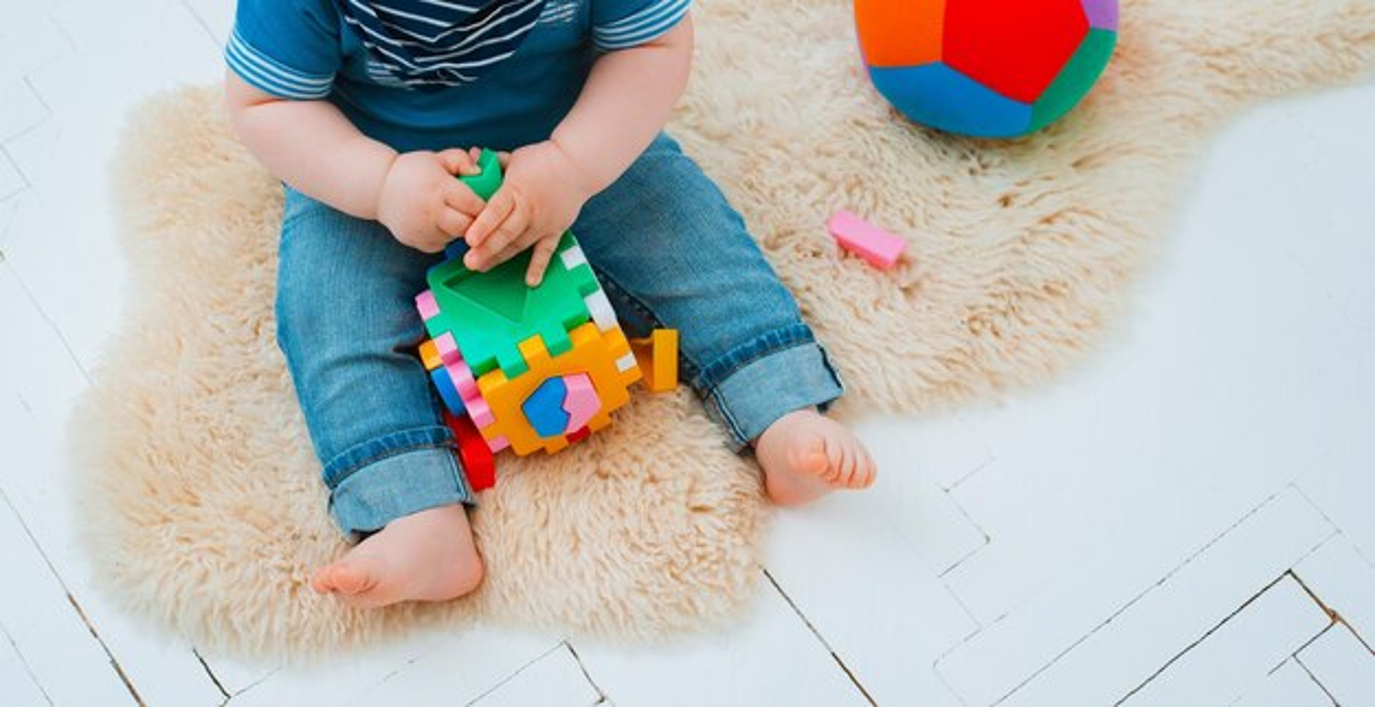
The point at column 244, row 247 lies at roughly 121.5 centimeters from the camera.
The red toy piece near column 473, row 453 lies at roughly 113.3 centimeters from the camera.
The yellow toy piece near column 545, row 367 lies at roughly 107.4 centimeters from the camera.
The point at column 1167, row 545 lies at roughly 115.4 centimeters from the camera.
The point at column 574, row 185 lies at roughly 106.2 centimeters from the camera.
The point at column 306, row 310 lies at roughly 111.5 centimeters from the camera.
